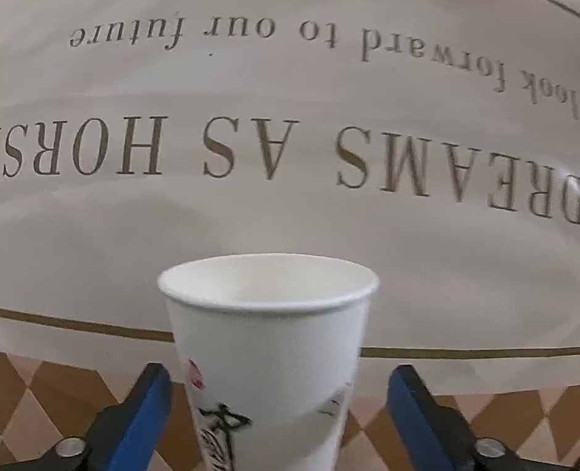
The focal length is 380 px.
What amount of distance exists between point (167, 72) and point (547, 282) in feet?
0.73

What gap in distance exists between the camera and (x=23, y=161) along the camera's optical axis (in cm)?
16.3

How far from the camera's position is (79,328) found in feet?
0.54

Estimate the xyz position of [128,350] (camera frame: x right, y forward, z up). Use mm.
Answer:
(-77, 165, -54)

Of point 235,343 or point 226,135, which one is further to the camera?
point 226,135

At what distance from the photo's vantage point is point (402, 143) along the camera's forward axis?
0.17m

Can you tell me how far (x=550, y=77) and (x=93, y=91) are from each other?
25.3 cm

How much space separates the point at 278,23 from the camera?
6.65 inches

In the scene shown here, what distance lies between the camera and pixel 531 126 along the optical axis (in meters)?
0.17

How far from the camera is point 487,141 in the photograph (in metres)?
0.17

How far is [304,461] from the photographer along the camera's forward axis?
0.372ft

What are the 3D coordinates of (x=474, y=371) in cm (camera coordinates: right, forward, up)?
(9.6, 17.2, -6.8)

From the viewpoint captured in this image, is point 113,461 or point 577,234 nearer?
point 113,461

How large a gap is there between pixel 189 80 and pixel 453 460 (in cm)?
17.8

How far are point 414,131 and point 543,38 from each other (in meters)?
0.12

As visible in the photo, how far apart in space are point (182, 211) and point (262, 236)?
38 mm

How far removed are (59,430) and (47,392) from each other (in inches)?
0.94

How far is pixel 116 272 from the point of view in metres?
0.17

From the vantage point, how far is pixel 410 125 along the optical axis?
17.1 cm

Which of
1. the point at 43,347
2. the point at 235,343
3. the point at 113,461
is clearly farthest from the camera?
the point at 43,347

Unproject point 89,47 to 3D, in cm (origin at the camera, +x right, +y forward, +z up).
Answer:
(-10.4, 16.5, 10.2)

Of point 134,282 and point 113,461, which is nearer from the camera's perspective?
point 113,461

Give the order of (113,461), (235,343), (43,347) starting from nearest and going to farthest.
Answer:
(113,461) < (235,343) < (43,347)
